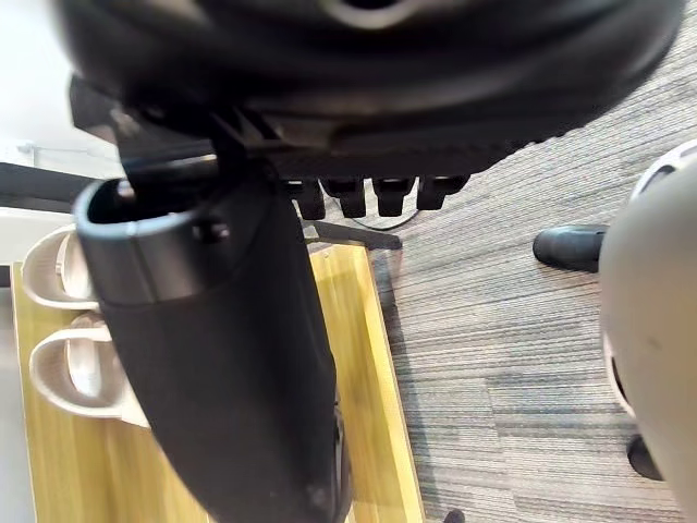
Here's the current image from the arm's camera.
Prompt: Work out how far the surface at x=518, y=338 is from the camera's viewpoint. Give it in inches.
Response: 21.4 in

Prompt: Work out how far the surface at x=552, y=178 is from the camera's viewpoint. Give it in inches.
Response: 20.5 in

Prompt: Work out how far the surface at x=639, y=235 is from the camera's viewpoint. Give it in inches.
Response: 6.7 in

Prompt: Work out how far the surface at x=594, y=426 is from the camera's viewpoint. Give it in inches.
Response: 19.1 in

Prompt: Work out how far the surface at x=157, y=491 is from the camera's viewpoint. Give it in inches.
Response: 12.1 in

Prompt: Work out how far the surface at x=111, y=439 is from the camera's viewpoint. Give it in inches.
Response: 14.6 in

